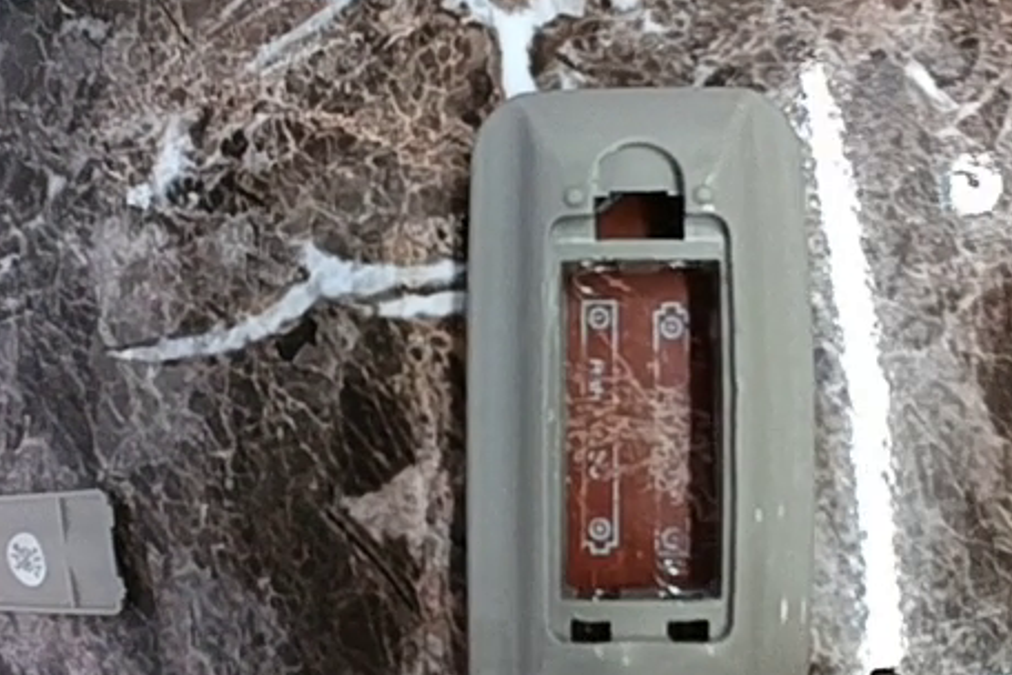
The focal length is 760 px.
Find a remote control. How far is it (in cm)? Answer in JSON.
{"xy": [629, 673], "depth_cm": 9.2}
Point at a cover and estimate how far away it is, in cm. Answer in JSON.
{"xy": [18, 551], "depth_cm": 12.1}
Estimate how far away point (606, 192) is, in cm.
10.1
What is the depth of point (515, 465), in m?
0.100
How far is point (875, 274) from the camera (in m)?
0.118
